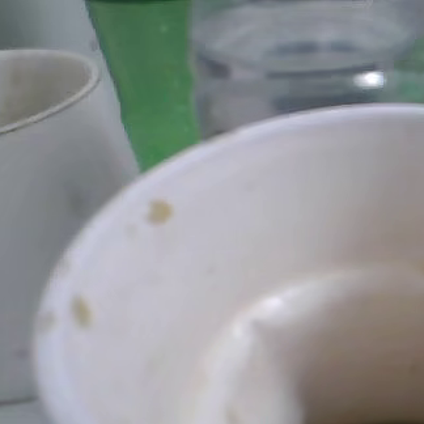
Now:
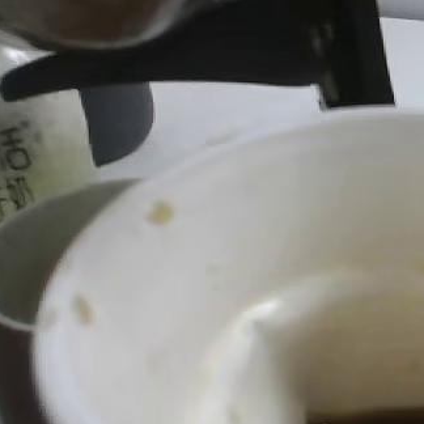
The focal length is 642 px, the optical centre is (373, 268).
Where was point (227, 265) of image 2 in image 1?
moved
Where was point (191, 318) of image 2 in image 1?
moved
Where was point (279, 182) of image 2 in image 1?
moved
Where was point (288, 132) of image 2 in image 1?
moved
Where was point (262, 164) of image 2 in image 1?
moved
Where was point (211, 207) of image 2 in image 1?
moved
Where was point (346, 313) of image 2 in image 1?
moved
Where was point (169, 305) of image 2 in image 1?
moved
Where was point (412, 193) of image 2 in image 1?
moved
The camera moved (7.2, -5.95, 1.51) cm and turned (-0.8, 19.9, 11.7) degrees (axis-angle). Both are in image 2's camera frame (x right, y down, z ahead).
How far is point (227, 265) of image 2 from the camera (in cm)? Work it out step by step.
In image 1: it moved, so can't triangulate
Depth ≈ 8.8 cm
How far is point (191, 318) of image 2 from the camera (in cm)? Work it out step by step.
In image 1: it moved, so can't triangulate
Depth ≈ 8.4 cm
